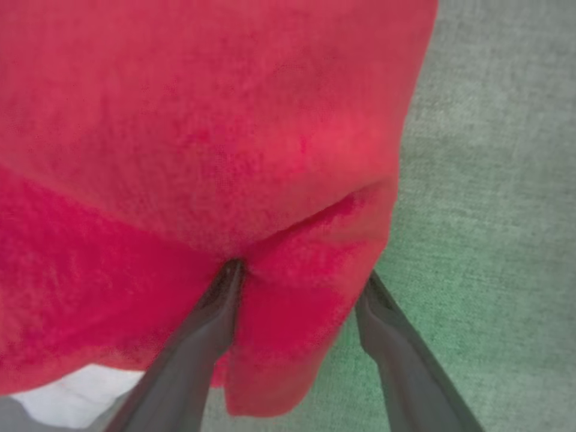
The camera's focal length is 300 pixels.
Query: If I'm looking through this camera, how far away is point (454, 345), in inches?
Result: Roughly 3.7 inches
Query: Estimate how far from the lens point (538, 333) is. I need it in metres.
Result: Roughly 0.090 metres
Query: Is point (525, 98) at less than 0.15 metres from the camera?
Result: Yes
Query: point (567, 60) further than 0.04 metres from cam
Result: Yes
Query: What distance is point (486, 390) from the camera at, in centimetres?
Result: Roughly 9.6 centimetres
